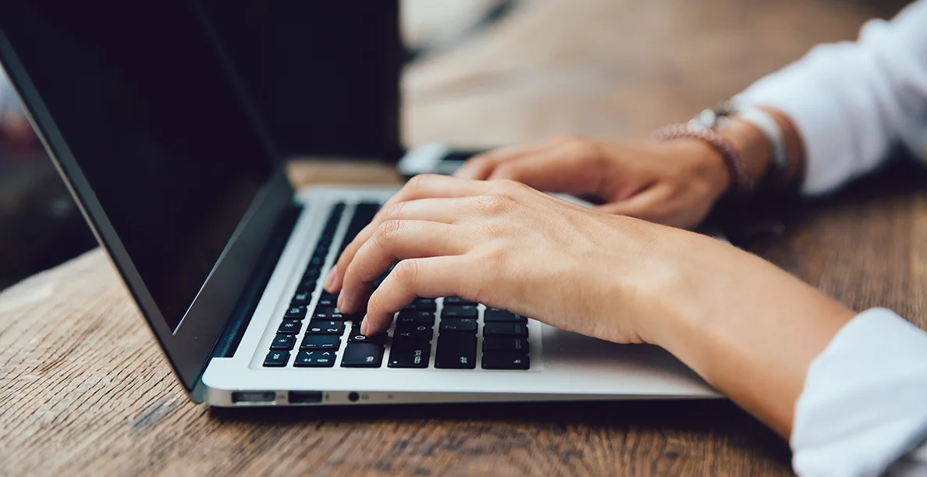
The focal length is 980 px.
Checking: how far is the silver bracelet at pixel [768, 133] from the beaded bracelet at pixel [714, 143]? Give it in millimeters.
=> They're about 42 millimeters apart.
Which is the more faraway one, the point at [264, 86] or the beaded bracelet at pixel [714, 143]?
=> It would be the point at [264, 86].
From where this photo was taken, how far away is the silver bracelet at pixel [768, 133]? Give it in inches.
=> The silver bracelet at pixel [768, 133] sits about 22.1 inches away.
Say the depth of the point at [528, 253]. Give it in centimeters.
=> It's 37.6 centimeters away.
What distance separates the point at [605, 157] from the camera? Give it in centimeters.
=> The point at [605, 157] sits about 50.1 centimeters away.
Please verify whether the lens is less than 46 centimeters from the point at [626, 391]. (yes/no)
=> yes
